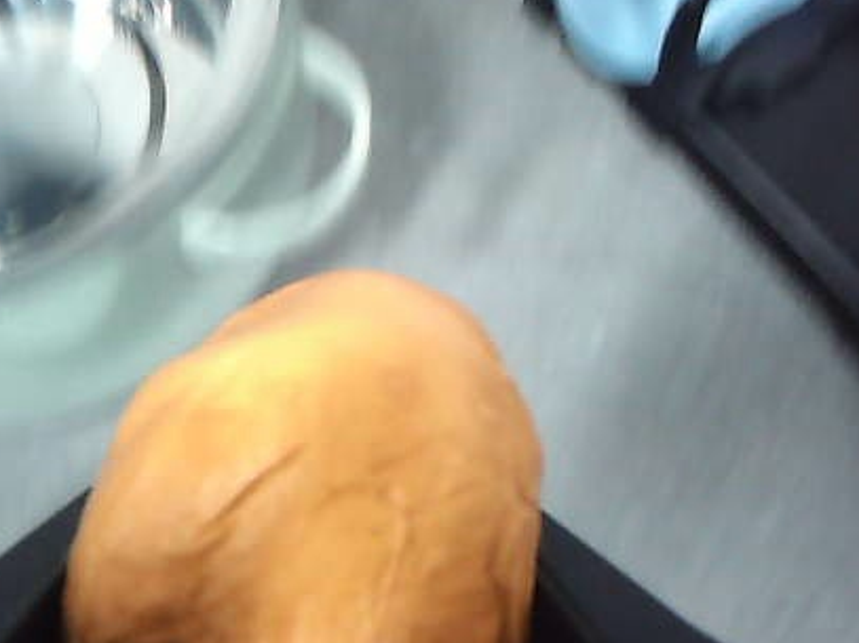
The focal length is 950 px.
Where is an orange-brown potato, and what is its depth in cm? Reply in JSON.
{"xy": [300, 570], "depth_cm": 7.9}
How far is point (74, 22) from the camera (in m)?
0.396
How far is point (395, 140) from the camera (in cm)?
40.6
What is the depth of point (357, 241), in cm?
39.2
